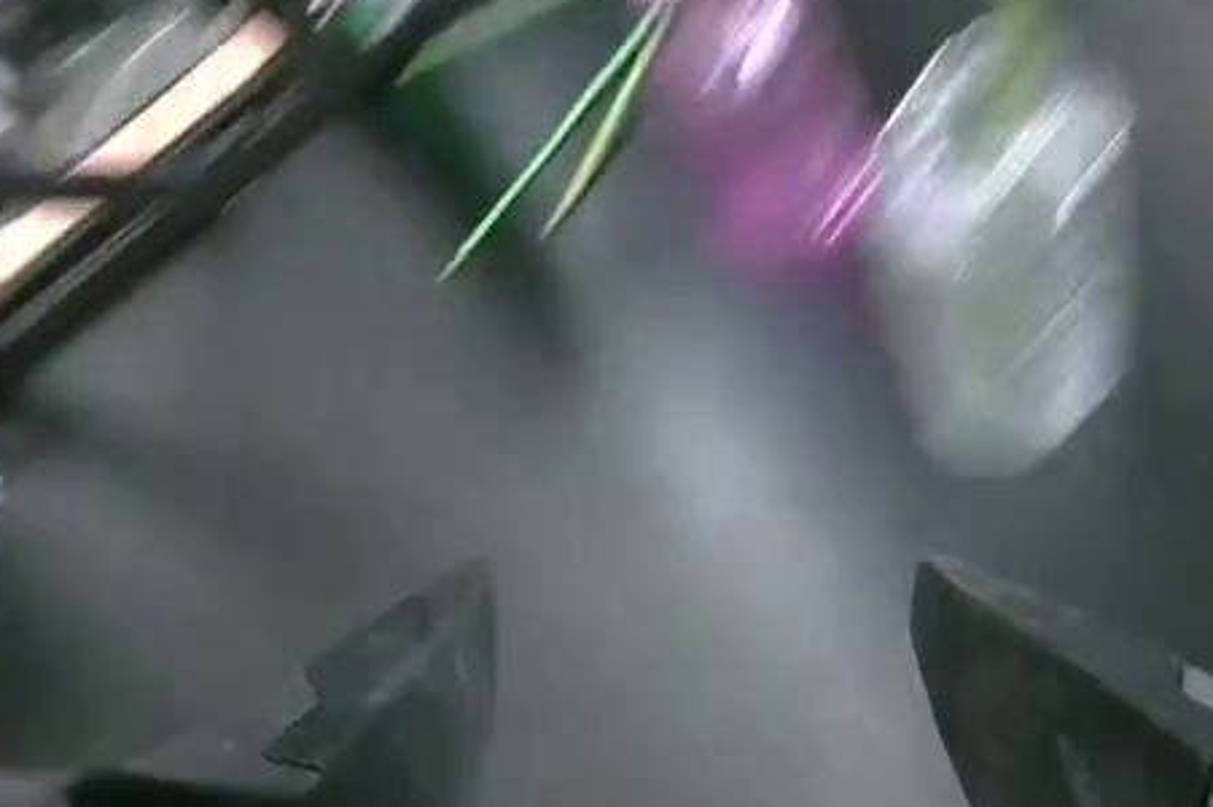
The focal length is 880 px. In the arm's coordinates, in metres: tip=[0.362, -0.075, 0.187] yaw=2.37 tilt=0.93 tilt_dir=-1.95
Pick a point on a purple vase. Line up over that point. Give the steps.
Purple vase: at (754, 98)
Where the gripper would land: (970, 769)
Offset right in the picture: about -0.025 m
Offset up in the picture: about 0.209 m
Picture right, in the arm's axes = (cos(yaw), sin(yaw)) = (cos(2.37), sin(2.37)) = (-0.717, 0.697)
Picture up, in the arm's axes = (-sin(yaw), cos(yaw)) = (-0.697, -0.717)
Move = offset right * picture right + offset up * picture up = -0.025 * (-0.717, 0.697) + 0.209 * (-0.697, -0.717) = (-0.128, -0.167) m
Goal = tip + move = (0.362, -0.075) + (-0.128, -0.167) = (0.234, -0.242) m
Distance to move = sqrt((-0.128)^2 + (-0.167)^2) = 0.210 m
Already lined up (within 0.02 m)? 0.210 >= 0.02, so no
